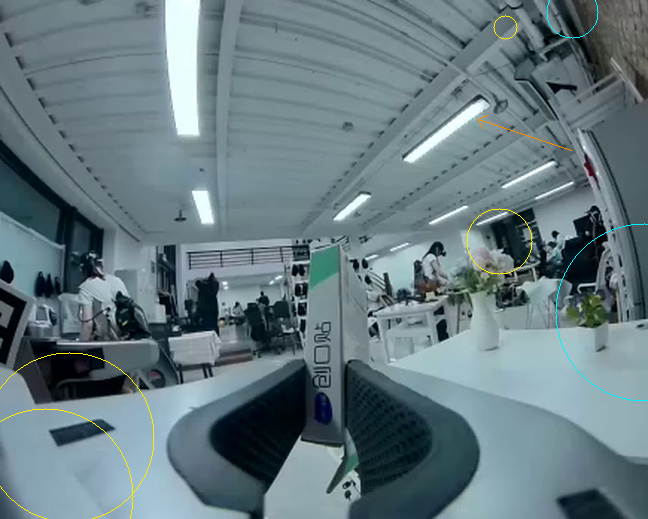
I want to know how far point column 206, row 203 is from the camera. The distance between the lens and point column 206, row 203 is 2.95 m.
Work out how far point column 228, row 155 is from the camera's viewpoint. From where the picture was taken, point column 228, row 155 is about 2.64 m away.
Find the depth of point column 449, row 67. The depth of point column 449, row 67 is 1.59 m.
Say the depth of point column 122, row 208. Judging by eye, point column 122, row 208 is 3.19 m from the camera.
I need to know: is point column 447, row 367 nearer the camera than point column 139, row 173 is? Yes
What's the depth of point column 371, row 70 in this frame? Along the camera's viewing axis, point column 371, row 70 is 1.69 m out.
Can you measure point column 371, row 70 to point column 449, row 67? distance from point column 371, row 70 to point column 449, row 67 is roughly 0.77 m
